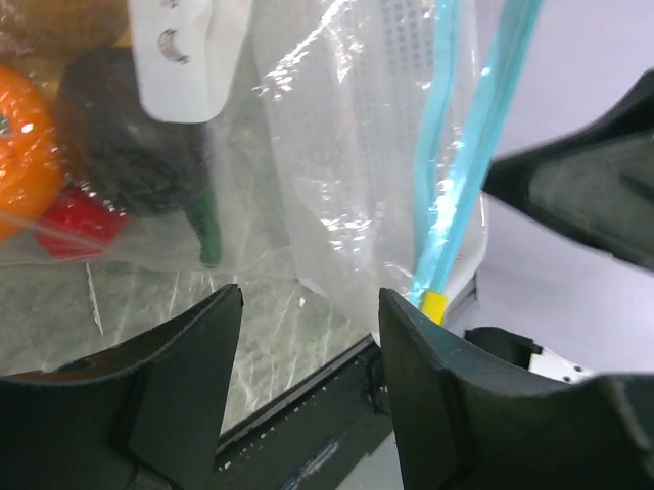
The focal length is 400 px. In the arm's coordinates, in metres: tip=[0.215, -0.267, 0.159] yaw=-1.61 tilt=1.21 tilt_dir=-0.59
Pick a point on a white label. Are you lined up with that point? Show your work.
White label: at (187, 41)
Where the gripper would land if it went straight down: (117, 280)
Offset right in the picture ≈ -0.049 m (as if seen from straight overhead; perspective puts the point's pixel right of the landing spot)
Offset up in the picture ≈ 0.078 m
Picture right, in the arm's axes = (cos(yaw), sin(yaw)) = (cos(-1.61), sin(-1.61)) = (-0.039, -0.999)
Picture up, in the arm's axes = (-sin(yaw), cos(yaw)) = (0.999, -0.039)
Move = offset right × picture right + offset up × picture up = -0.049 × (-0.039, -0.999) + 0.078 × (0.999, -0.039) = (0.080, 0.046) m
Goal = tip + move = (0.215, -0.267) + (0.080, 0.046) = (0.295, -0.221) m
Length of the move = √(0.080² + 0.046²) = 0.092 m
Lined up (within 0.02 m)? 0.092 ≥ 0.02, so no
